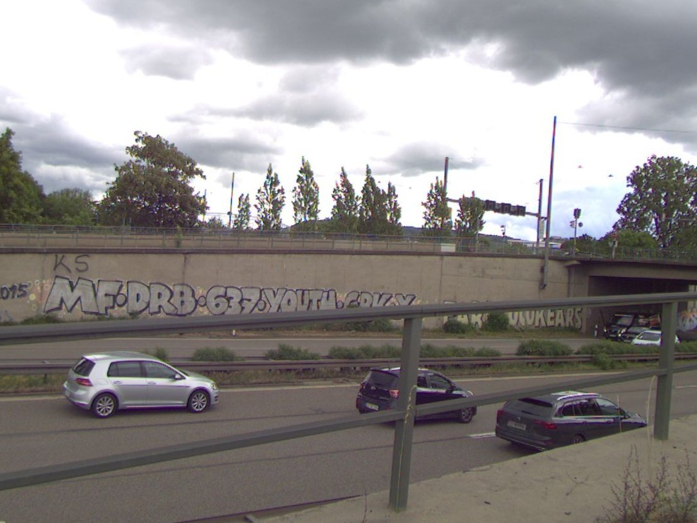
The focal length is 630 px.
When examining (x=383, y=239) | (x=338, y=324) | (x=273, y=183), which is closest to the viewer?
(x=338, y=324)

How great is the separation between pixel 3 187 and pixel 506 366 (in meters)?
31.2

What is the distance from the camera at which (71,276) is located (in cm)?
3172

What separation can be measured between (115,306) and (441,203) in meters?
40.6

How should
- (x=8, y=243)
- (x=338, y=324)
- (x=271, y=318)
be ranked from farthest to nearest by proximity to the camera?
(x=338, y=324) > (x=271, y=318) > (x=8, y=243)

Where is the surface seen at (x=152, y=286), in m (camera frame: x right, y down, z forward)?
(-11.06, 1.39, 34.74)

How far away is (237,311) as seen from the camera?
38.4 metres

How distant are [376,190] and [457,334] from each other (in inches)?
1028

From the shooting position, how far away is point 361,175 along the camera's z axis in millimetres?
69236

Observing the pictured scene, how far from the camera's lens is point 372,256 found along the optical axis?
151 feet

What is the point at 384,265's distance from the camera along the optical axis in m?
46.8

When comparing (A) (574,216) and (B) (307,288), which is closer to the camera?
(B) (307,288)

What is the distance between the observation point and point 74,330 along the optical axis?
2969cm

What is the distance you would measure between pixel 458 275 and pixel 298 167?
16.0 metres

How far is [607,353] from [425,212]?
33.0 m

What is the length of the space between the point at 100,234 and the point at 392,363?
22268 mm

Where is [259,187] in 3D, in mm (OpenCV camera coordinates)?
(-8714, -6945, 60869)

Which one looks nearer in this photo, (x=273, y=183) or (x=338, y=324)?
(x=338, y=324)

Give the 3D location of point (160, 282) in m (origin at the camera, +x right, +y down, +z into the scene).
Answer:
(-10.71, 1.19, 35.04)

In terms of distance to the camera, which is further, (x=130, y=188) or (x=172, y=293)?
(x=130, y=188)

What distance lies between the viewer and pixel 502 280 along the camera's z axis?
5584cm

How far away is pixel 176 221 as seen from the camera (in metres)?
45.1

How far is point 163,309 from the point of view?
35292 millimetres
